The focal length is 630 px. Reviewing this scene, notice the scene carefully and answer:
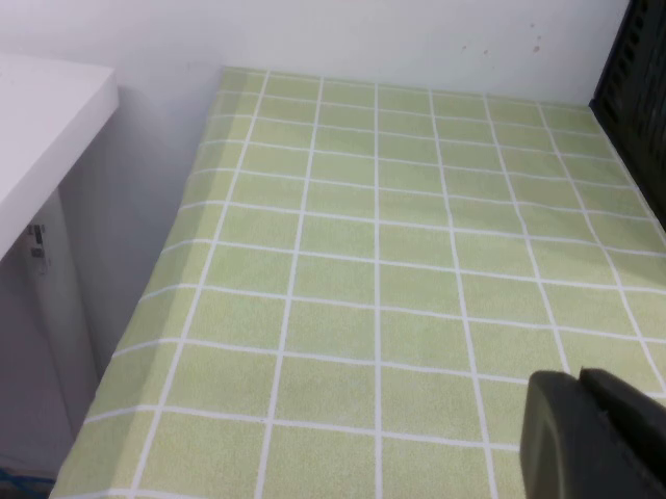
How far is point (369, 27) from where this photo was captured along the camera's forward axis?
1.837 feet

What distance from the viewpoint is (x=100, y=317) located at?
772 mm

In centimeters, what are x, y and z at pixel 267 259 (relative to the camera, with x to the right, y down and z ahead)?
(-4.0, 0.2, 37.7)

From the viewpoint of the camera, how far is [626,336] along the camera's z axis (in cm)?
36.1

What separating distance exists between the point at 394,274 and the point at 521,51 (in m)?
0.31

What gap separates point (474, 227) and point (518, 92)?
0.23m

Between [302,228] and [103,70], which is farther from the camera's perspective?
[103,70]

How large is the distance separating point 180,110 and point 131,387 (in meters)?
0.37

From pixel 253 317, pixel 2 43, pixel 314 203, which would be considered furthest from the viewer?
pixel 2 43

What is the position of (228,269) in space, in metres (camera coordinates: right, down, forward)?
(-0.062, 0.008, 0.366)

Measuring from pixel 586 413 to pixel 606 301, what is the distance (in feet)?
1.03

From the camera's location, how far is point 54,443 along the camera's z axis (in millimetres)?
856

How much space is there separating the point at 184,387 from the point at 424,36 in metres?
0.40

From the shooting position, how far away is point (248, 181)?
1.445 ft

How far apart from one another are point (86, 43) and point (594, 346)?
48.0cm

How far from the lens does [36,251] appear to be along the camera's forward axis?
58.5 centimetres

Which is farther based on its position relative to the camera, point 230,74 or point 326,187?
point 230,74

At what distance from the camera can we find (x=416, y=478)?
27.5 centimetres

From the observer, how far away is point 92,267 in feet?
2.37

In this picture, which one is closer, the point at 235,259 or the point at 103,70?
the point at 235,259

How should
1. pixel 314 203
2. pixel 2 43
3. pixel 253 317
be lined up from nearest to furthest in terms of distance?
1. pixel 253 317
2. pixel 314 203
3. pixel 2 43

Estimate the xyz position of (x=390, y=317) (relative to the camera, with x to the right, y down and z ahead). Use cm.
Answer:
(3.1, 3.4, 35.1)

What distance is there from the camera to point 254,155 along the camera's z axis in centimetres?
46.8
